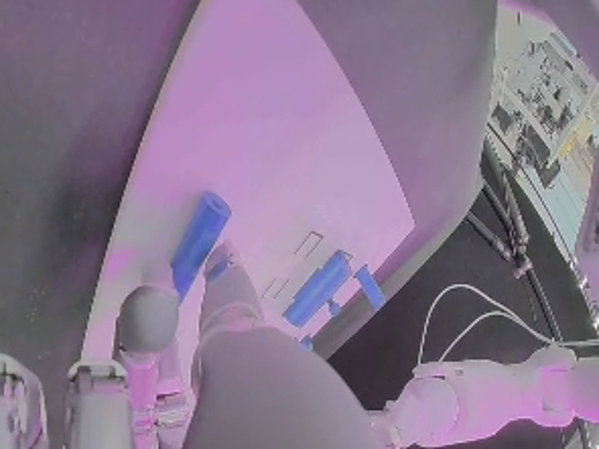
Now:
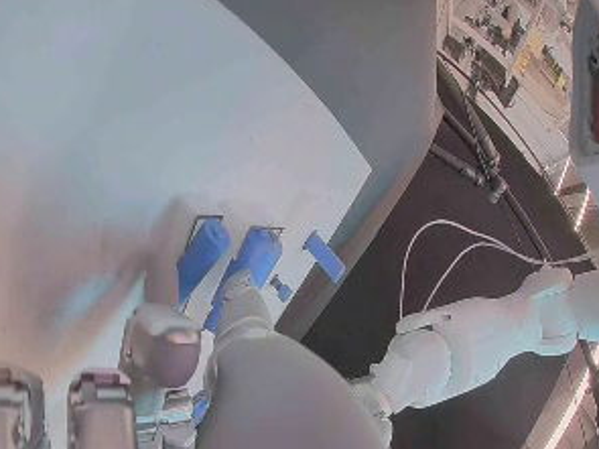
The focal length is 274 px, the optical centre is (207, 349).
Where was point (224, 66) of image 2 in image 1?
[349, 137]
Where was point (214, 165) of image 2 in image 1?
[323, 197]
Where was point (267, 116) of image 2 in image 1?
[360, 173]
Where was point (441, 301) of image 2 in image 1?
[456, 357]
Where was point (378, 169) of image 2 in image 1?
[420, 223]
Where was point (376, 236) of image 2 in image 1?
[405, 285]
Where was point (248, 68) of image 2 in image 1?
[360, 141]
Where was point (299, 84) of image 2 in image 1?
[383, 155]
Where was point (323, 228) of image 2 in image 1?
[370, 265]
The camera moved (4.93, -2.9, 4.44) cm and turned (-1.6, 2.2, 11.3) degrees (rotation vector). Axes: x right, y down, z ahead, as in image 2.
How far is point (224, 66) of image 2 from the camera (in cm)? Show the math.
In image 1: (349, 137)
Lens distortion: too large to triangulate
Depth by eye ~ 8.3 cm
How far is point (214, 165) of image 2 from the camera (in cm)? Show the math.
In image 1: (323, 197)
Lens distortion: too large to triangulate
Depth by eye ~ 11.5 cm
